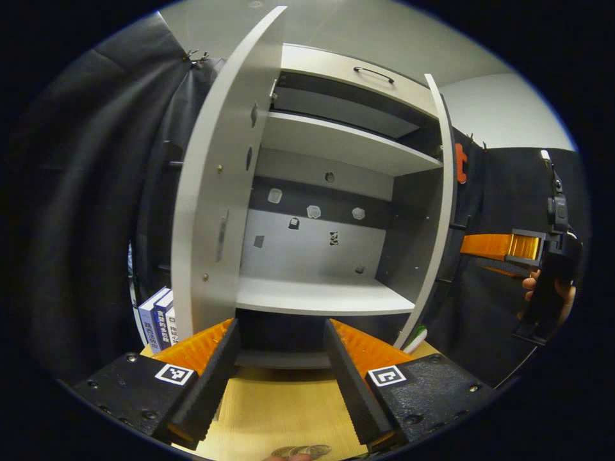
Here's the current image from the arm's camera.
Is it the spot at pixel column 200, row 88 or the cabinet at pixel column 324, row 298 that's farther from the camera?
the spot at pixel column 200, row 88
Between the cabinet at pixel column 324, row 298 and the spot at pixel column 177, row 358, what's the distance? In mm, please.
412 mm
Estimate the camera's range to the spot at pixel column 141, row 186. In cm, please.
49.7 cm
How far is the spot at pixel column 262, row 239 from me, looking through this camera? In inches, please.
24.8 in
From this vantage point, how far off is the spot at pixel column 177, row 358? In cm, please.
7.0 cm
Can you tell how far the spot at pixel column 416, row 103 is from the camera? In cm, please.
37.7 cm
